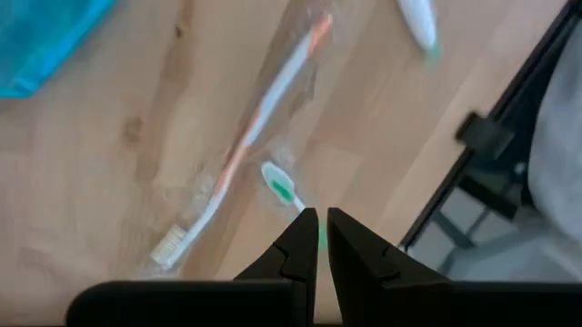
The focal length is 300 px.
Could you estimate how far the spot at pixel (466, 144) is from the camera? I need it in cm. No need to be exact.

24

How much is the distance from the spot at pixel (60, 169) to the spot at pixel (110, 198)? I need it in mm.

29

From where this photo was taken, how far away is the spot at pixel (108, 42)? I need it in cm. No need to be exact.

13

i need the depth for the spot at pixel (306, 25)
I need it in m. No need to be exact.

0.15

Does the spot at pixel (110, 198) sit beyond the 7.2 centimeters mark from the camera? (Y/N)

Y

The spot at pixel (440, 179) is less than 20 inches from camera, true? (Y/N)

Y

